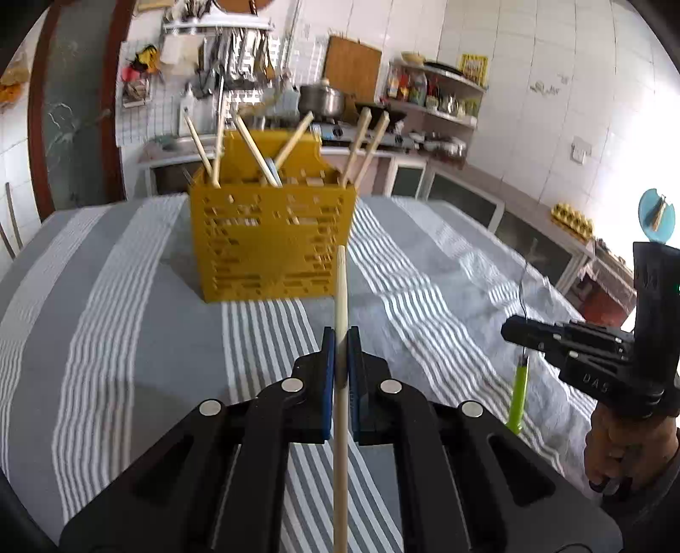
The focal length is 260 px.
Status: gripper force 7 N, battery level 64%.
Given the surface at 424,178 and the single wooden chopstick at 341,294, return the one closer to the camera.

the single wooden chopstick at 341,294

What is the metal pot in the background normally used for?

It is normally used for cooking food.

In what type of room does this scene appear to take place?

The scene appears to take place in a kitchen.

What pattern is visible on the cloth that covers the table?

Grey and white stripes

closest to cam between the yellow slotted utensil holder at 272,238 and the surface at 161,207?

the yellow slotted utensil holder at 272,238

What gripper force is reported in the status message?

7 N

